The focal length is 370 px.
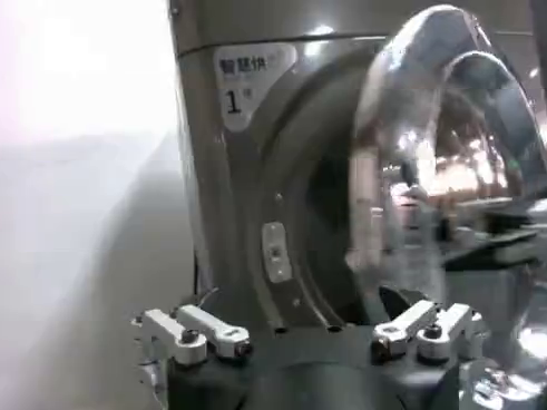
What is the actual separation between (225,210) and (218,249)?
57mm

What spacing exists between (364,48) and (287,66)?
5.31 inches

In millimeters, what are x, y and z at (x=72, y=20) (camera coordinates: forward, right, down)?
(1333, -722, -664)

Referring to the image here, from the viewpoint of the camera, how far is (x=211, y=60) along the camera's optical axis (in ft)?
1.756

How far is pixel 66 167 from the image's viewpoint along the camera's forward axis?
1295 millimetres

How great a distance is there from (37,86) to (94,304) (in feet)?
2.575

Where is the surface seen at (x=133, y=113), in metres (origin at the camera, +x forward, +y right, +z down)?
(1.357, -0.514, -0.337)

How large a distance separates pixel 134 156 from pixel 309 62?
3.188 feet

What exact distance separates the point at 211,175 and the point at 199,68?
15.8 centimetres

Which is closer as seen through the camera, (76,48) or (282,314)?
(282,314)

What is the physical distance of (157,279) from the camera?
1330 millimetres

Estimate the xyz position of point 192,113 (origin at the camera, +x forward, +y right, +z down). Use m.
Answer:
(0.547, -0.120, -0.136)

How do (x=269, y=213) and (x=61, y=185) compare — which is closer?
(x=269, y=213)

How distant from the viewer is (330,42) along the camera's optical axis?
22.37 inches

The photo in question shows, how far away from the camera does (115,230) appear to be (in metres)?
1.314

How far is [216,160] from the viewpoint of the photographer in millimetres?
532

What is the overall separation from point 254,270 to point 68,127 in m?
1.110

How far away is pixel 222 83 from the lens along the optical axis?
532 mm

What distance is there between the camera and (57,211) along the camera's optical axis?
4.193ft

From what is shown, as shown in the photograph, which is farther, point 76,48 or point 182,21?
point 76,48

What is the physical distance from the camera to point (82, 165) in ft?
4.288
